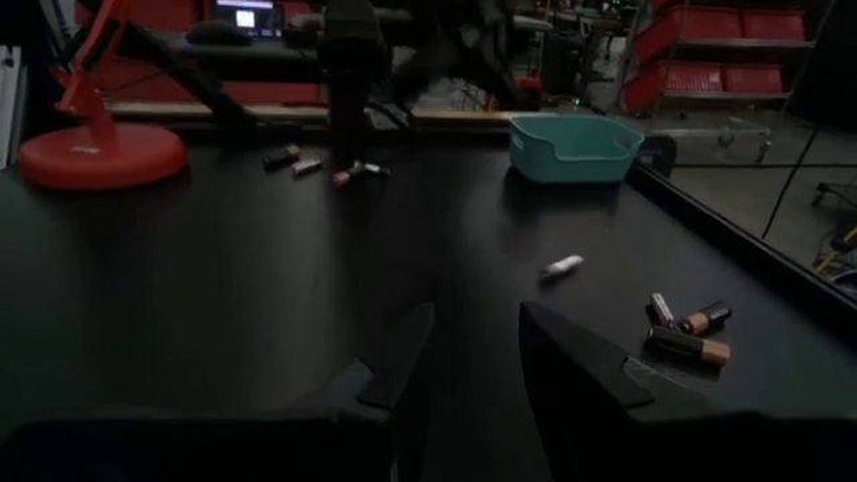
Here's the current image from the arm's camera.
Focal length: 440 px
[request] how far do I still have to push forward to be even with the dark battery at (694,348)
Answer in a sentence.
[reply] The gripper's remaining advance to be level with the dark battery at (694,348) is 5.9 inches.
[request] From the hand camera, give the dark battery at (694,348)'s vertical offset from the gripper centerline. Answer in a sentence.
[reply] In the eye-in-hand camera, the up/down gap between the gripper's aim and the dark battery at (694,348) is 4.4 inches down.
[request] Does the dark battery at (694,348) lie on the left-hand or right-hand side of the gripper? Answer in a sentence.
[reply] The lateral correction needed for the dark battery at (694,348) is to the right.
